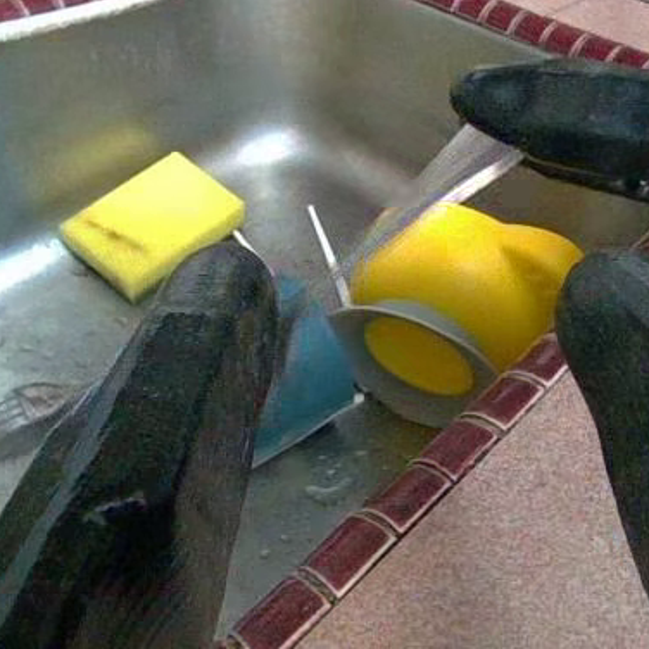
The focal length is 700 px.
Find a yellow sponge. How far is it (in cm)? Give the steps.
Location: (170, 209)
Endpoints: (92, 266), (213, 180)
Size in pixels = √((213 − 92)² + (266 − 180)²) = 148 px
Real size ≈ 9.3 cm
Distance = focal length × real size ÷ size in pixels = 700 × 9.3 ÷ 148 = 44.0 cm
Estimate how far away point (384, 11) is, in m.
0.431
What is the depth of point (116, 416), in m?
0.066
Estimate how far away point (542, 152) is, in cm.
18.7
